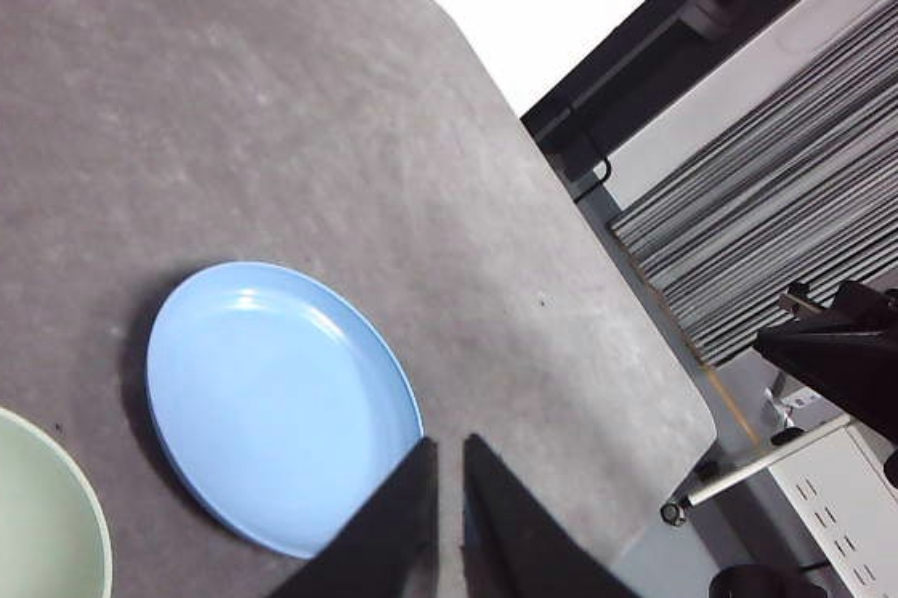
How far would the fingers have to move in a straight line to touch the green bowl at <7, 533>?
A. 27.8 centimeters
B. 19.7 centimeters
C. 39.2 centimeters
Answer:
A. 27.8 centimeters
How far would the fingers have to move in a straight line to touch the blue plate at <281, 403>?
A. 25.4 centimeters
B. 35.7 centimeters
C. 50.0 centimeters
D. 18.1 centimeters
Answer:
B. 35.7 centimeters
